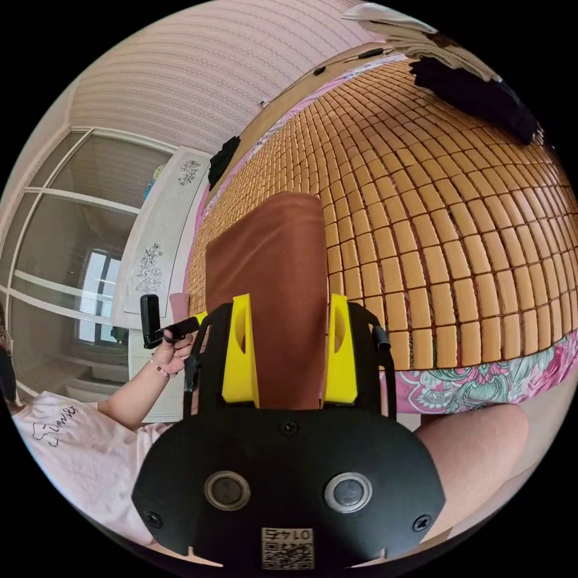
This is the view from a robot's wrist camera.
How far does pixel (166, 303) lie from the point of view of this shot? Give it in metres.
About 1.057 m from the camera.
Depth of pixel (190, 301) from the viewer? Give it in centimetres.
That's 87.6 cm.
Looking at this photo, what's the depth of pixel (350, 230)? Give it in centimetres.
About 20.1 cm from the camera.
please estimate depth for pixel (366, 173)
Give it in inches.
Pixel (366, 173) sits about 7.5 in away.
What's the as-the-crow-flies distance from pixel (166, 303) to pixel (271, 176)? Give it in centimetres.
approx 115.1 cm
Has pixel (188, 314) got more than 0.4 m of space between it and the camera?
Yep.
